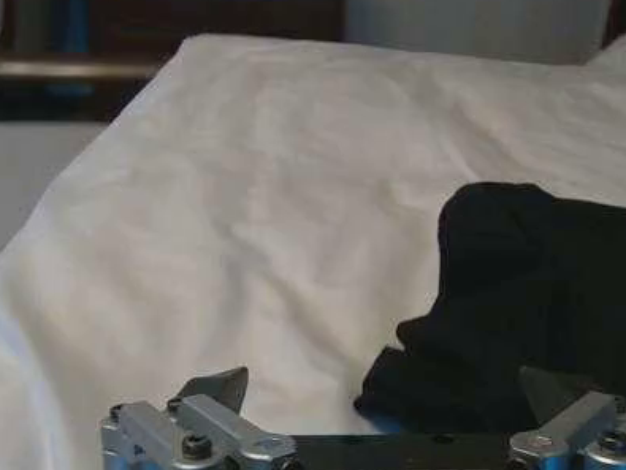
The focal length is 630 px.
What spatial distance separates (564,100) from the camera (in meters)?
0.972

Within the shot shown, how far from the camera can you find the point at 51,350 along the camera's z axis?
32.9 cm

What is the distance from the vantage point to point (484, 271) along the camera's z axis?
40.1 centimetres

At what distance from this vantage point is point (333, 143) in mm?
714

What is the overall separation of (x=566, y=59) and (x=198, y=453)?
379.1cm

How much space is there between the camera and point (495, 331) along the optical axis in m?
0.325

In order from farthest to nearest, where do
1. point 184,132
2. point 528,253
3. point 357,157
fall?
point 184,132
point 357,157
point 528,253

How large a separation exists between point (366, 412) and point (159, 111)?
2.229 ft

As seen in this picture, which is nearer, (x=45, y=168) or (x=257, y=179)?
(x=257, y=179)

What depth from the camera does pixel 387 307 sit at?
393 millimetres

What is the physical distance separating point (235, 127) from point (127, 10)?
7.423 feet

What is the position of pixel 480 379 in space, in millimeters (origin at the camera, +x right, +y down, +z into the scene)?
(78, 67, 286)

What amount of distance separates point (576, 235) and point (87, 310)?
354 millimetres

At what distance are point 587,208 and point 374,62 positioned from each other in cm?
76.8

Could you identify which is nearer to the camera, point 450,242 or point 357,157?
point 450,242

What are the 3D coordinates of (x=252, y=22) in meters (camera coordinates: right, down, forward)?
(-0.265, -0.945, 2.809)

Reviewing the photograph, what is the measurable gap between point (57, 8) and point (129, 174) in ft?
8.420

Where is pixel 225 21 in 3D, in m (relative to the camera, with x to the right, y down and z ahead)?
(-0.382, -0.947, 2.798)

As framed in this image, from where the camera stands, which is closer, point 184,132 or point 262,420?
point 262,420

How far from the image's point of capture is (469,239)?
1.375 ft

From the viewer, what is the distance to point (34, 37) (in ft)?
8.798

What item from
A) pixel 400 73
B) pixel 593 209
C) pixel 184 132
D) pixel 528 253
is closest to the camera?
pixel 528 253

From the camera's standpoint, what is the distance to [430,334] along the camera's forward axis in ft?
1.059
